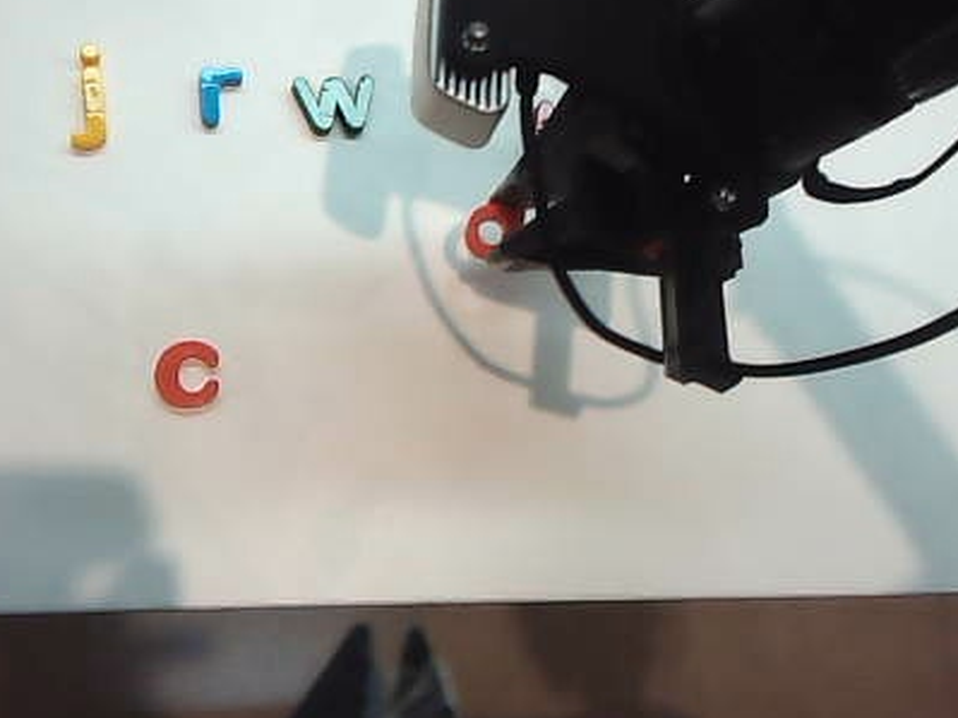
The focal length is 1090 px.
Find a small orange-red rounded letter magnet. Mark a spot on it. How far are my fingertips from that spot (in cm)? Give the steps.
Where the fingertips would meet: pixel (384, 670), depth: about 9.5 cm
Small orange-red rounded letter magnet: pixel (174, 392), depth: about 39.5 cm
Forward = object depth - fingertip depth = 39.5 - 9.5 = 30.0 cm
Right of the fingertips: about -10.5 cm
Down from the fingertips: about 2.0 cm
Straight-line distance = sqrt(forward^2 + right^2 + down^2) = sqrt(30.0^2 + (-10.5)^2 + 2.0^2) = 31.8 cm
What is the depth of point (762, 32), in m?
0.303
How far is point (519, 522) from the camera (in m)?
0.413
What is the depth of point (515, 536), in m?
0.411
